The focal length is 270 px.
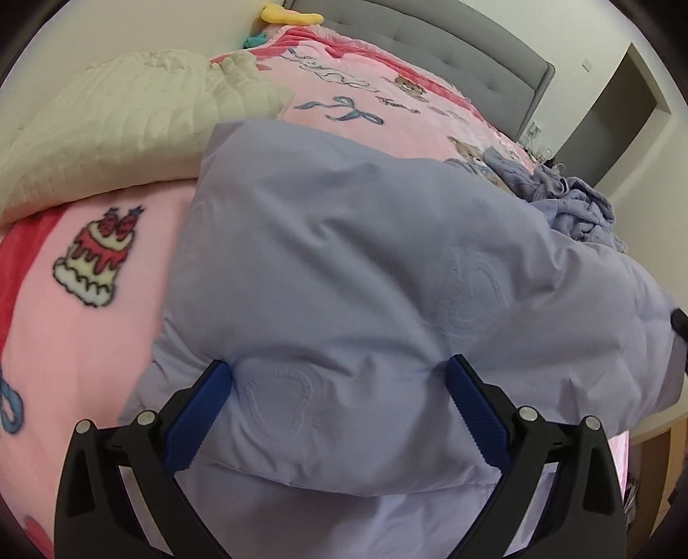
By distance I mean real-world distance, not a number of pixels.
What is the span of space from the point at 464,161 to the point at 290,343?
0.571m

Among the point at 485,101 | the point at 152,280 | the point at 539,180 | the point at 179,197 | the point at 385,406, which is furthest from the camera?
the point at 485,101

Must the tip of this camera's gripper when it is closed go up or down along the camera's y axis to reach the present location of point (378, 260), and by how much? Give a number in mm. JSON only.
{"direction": "up", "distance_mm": 47}

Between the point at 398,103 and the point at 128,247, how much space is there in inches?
27.96

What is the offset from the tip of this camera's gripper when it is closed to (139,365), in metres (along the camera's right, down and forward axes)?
(-0.133, 0.015, 0.003)

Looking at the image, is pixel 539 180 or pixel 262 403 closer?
pixel 262 403

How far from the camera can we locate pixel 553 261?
0.114m

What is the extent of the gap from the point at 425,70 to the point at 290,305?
139.0cm

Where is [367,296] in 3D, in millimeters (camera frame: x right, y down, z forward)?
(11, 2, 110)

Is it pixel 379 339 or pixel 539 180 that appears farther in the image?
pixel 539 180

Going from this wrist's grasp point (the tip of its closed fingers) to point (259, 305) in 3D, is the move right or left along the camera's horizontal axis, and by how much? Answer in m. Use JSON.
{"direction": "left", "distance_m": 0.034}

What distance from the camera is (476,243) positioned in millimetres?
112

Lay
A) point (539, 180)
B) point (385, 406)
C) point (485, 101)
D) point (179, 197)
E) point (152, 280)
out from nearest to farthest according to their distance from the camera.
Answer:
point (385, 406)
point (152, 280)
point (179, 197)
point (539, 180)
point (485, 101)

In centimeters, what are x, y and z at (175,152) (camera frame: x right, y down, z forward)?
(-14.3, -12.0, 17.5)

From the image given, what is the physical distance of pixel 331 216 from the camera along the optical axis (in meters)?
0.110

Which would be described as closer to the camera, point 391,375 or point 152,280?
point 391,375

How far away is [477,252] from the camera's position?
114 mm

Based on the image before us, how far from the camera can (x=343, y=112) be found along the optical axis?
16.19 inches

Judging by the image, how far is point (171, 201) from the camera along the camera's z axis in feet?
0.666

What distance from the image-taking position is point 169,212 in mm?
196

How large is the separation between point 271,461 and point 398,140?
48.4cm

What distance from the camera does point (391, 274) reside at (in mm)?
112

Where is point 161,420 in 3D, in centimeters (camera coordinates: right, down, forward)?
(-5.6, 4.1, 6.1)

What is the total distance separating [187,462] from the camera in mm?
60

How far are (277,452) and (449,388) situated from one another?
82 mm

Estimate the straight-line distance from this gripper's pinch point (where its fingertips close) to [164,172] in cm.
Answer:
22.3

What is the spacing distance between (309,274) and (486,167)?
60.9cm
